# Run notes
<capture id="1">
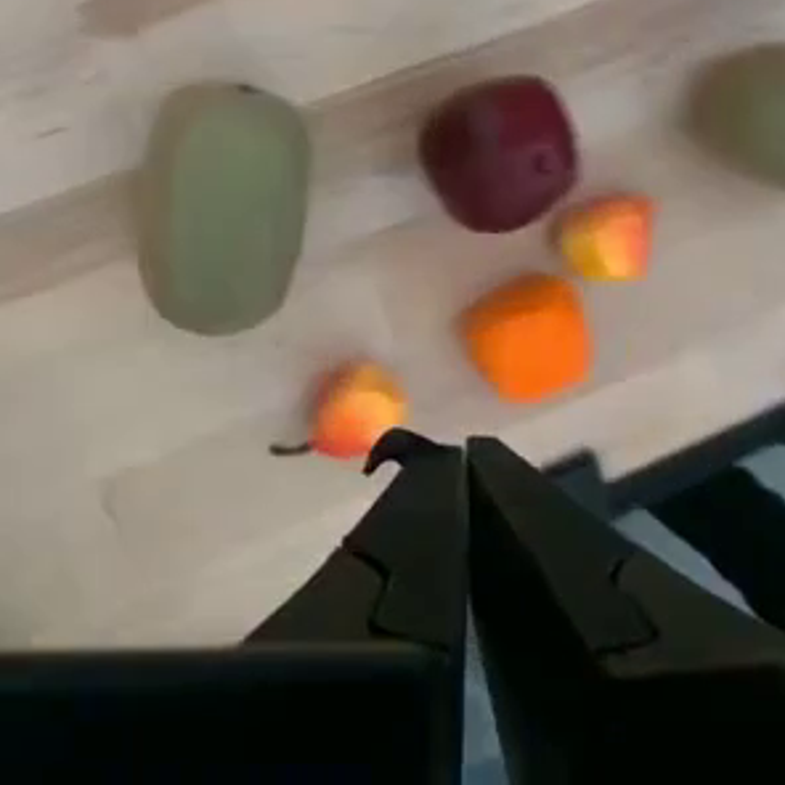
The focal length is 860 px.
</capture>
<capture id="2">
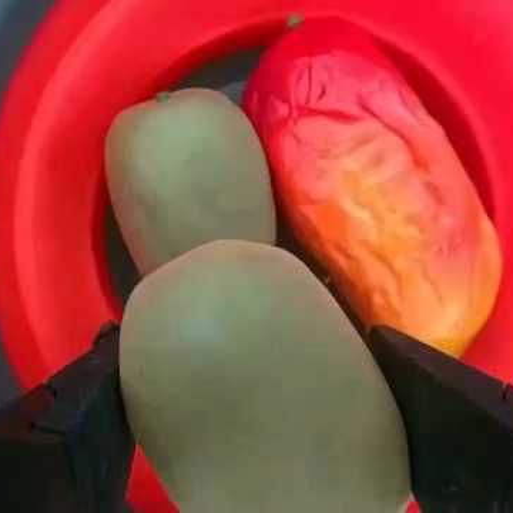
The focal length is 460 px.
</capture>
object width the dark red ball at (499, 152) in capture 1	4.1 cm.
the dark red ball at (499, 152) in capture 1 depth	23.8 cm.
